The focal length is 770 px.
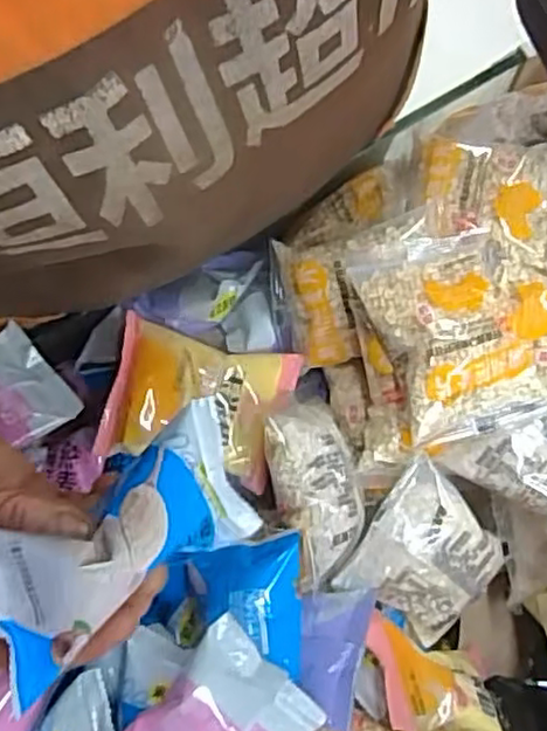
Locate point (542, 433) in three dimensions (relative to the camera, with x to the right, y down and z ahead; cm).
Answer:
(14.7, 3.7, 41.3)

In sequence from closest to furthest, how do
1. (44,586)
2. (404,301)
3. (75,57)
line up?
(75,57), (44,586), (404,301)

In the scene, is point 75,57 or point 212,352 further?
point 212,352

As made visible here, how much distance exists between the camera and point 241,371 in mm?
429

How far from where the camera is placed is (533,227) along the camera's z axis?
0.44m

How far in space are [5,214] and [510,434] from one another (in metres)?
0.28

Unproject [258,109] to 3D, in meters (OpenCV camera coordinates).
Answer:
(-0.005, -0.089, 0.264)

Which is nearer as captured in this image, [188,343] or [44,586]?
[44,586]

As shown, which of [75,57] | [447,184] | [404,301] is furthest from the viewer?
[447,184]

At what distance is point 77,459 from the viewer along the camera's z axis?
453 mm

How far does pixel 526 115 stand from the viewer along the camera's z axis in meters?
0.48

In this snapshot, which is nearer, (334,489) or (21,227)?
(21,227)

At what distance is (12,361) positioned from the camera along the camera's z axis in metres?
0.44

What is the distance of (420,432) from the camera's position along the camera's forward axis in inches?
14.98

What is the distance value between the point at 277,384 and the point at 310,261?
72mm

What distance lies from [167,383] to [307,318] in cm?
8.8

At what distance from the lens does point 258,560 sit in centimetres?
39.5

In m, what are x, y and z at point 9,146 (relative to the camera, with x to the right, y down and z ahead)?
(-0.078, -0.065, 0.229)

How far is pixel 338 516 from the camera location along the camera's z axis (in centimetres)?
41.2

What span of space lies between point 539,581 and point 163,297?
0.28 metres

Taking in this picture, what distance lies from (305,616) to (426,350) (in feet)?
0.50

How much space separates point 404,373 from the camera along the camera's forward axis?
409 mm
